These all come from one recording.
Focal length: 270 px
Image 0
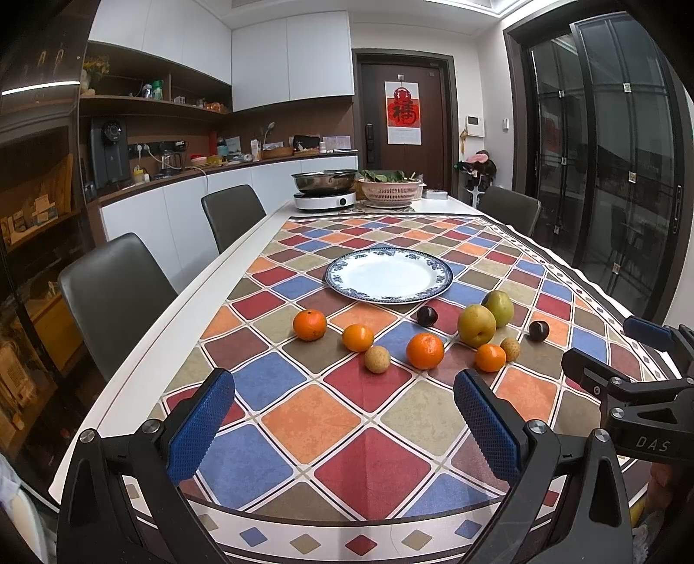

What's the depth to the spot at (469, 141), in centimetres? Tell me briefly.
Around 201.5 centimeters.
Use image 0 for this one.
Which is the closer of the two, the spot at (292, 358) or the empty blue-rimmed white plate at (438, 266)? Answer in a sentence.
The spot at (292, 358) is in front.
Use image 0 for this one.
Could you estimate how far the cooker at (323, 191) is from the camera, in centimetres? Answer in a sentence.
I'd say 94.6 centimeters.
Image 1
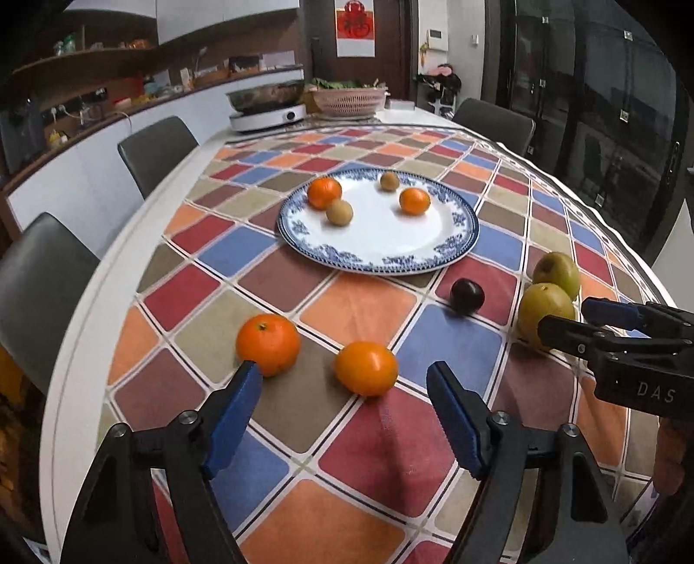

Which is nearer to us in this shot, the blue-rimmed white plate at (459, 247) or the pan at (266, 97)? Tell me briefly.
Should be the blue-rimmed white plate.
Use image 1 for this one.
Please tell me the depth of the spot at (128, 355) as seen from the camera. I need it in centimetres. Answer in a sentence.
The depth is 17.1 centimeters.
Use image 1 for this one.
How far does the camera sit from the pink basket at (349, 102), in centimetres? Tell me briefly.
61.4 centimeters.
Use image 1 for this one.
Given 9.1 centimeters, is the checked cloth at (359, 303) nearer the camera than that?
No
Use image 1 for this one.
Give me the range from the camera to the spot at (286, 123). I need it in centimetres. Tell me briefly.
About 65.7 centimeters.
